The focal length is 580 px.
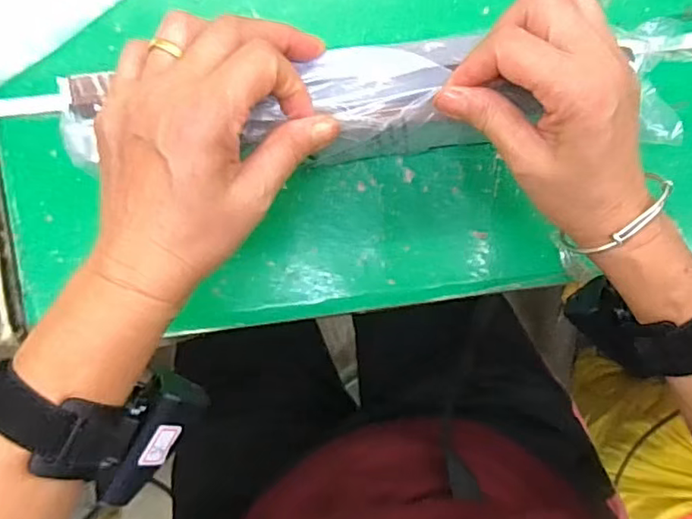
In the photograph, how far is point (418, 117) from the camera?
0.33m

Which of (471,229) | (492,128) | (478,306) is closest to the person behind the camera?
(492,128)

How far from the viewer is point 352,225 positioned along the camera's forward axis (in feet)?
1.31

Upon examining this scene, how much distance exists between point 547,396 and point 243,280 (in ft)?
0.90

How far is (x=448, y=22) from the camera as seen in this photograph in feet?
1.27

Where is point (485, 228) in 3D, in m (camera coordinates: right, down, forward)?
(0.099, -0.021, 0.394)

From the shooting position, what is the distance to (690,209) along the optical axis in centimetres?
38.3

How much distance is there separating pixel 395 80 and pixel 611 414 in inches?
27.00

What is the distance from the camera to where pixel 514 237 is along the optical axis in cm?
39.2

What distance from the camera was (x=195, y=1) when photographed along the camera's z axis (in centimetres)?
40.6

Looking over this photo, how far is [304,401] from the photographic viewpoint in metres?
0.55

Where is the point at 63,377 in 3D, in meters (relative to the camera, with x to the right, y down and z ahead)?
(-0.122, 0.053, 0.277)

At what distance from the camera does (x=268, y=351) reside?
567 millimetres

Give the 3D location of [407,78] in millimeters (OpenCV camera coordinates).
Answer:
(36, -99, 325)

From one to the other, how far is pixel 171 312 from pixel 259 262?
0.11 meters

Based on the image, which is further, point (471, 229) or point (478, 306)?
point (478, 306)

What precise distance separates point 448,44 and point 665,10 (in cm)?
18.0

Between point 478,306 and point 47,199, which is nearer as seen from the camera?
point 47,199

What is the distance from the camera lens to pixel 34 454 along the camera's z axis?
270 millimetres

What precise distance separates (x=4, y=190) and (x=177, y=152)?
0.20 metres

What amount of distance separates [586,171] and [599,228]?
1.27 inches

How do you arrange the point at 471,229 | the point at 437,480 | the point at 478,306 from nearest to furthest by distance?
the point at 437,480, the point at 471,229, the point at 478,306
